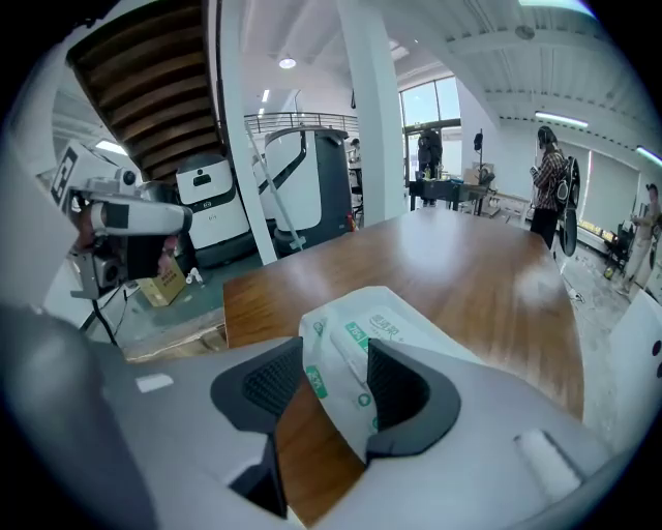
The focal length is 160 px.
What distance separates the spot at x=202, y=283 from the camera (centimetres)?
119.4 centimetres
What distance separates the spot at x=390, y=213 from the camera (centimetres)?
104.5 centimetres
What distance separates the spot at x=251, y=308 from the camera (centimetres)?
24.5 centimetres
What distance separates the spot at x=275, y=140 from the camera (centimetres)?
95.1 centimetres
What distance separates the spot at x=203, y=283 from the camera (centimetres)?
119.4 centimetres
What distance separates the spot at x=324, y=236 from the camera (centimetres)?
132.3 centimetres
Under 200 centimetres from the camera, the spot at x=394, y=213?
yes
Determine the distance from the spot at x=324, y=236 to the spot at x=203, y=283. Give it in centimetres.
121.0 centimetres
